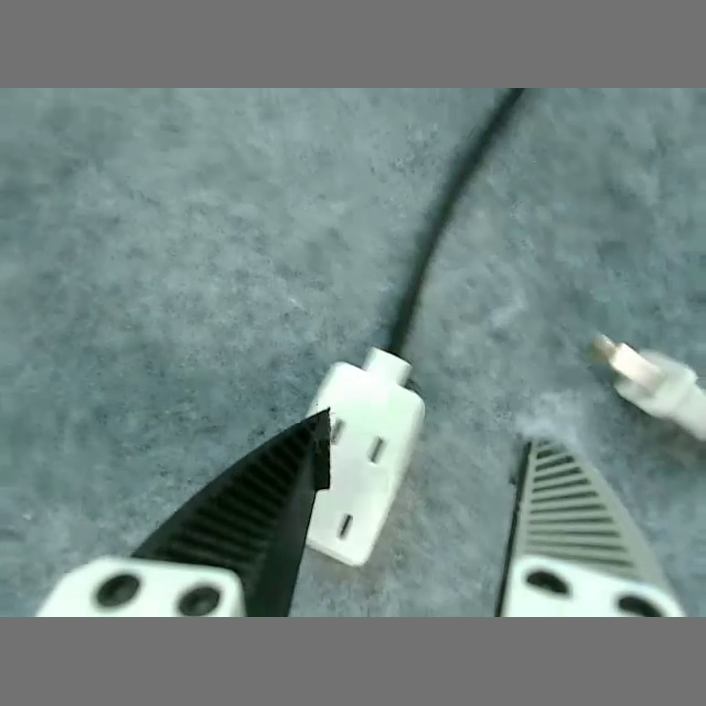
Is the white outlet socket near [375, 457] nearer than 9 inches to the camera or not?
Yes.
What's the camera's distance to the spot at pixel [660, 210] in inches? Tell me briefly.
5.7 inches from the camera.
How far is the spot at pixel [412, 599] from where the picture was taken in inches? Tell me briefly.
5.8 inches from the camera.
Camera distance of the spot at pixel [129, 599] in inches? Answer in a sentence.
That's 2.8 inches.
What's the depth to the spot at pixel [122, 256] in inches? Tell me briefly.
Somewhere near 6.2 inches.
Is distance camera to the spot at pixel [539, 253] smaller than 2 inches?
No.
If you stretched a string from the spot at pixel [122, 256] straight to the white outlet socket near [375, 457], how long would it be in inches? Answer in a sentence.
I'd say 4.0 inches.
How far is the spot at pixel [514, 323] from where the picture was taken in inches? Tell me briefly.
About 5.8 inches.
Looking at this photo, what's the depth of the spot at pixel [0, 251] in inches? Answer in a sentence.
That's 6.4 inches.
